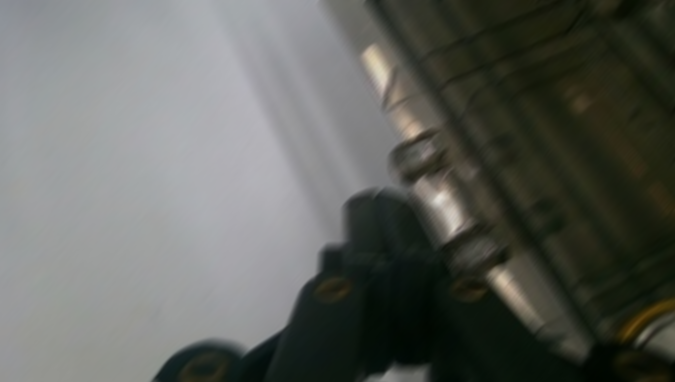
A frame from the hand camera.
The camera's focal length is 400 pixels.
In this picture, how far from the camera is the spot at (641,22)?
Looks like 70 mm.
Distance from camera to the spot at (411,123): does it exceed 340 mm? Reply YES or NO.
NO.
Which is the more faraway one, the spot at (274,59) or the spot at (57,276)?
The spot at (274,59), it's more distant.
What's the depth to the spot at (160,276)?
140 mm from the camera.
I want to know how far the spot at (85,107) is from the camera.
It's roughly 166 mm from the lens.
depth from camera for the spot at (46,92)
That's 169 mm.
